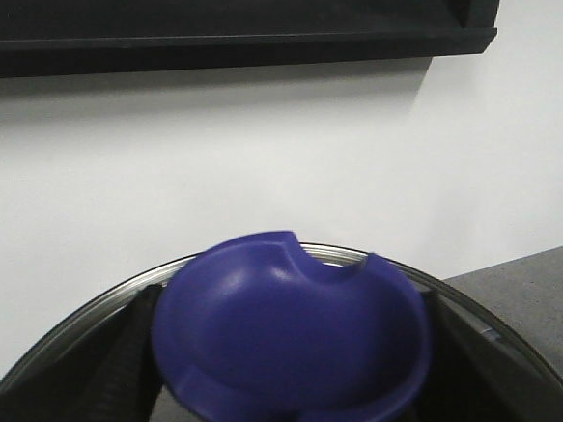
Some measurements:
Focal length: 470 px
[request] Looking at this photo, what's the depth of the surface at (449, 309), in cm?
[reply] 10.3 centimeters
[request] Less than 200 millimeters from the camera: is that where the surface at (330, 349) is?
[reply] yep
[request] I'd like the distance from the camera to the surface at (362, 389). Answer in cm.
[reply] 9.9 centimeters
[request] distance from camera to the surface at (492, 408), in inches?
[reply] 3.3 inches
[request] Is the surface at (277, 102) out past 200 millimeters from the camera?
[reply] yep
